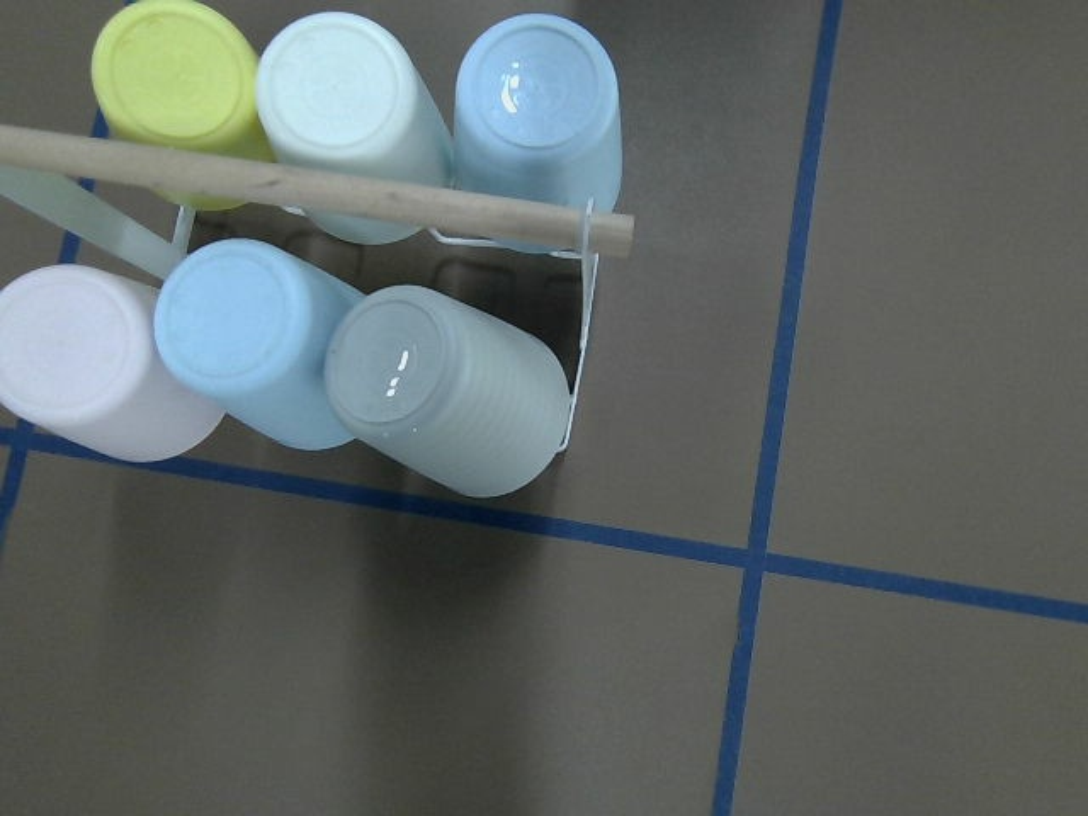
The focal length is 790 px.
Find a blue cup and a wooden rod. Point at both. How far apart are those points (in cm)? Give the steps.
Blue cup: pixel (247, 315), depth ≈ 26.5 cm
Wooden rod: pixel (157, 169), depth ≈ 25.9 cm
Gap across the image ≈ 5.5 cm
Depth gap = 26.5 - 25.9 = 0.6 cm
Straight-line distance = √(gap across the image² + depth gap²) = √(5.5² + 0.6²) = 5.5 cm
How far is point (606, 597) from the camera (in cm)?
40.7
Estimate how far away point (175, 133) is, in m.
0.282
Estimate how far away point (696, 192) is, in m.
0.433
